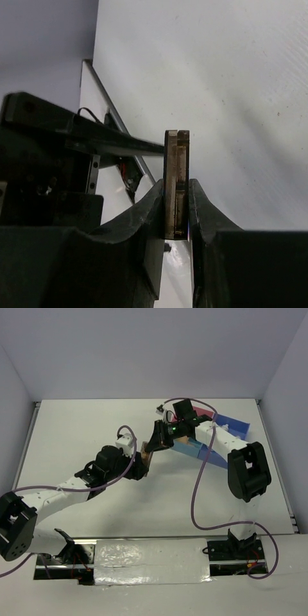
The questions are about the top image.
1. What is the maximum extent of the flat brown palette at column 176, row 155?
[1] 1 in [2] 2 in
[2]
